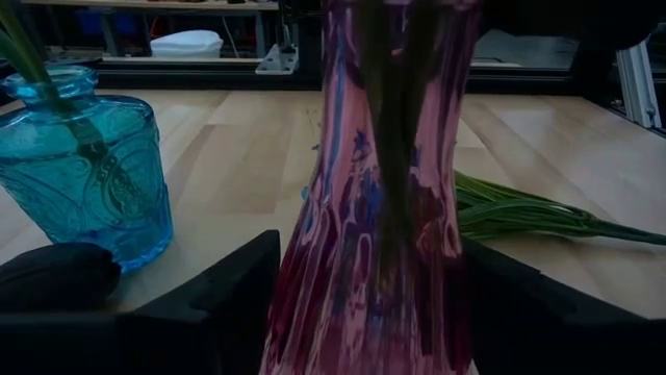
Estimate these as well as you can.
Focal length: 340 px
To get the teal vase at <90, 166> out of the picture by the longest sideways route, do I slide it right or left? Answer: right
If this photo were flipped upside down, would the dark bud at <53, 275> appear below the teal vase at <90, 166>? Answer: no
In the camera image, with column numbers increasing rightward, does the teal vase at <90, 166> have a larger or smaller column number than the gripper? Answer: smaller
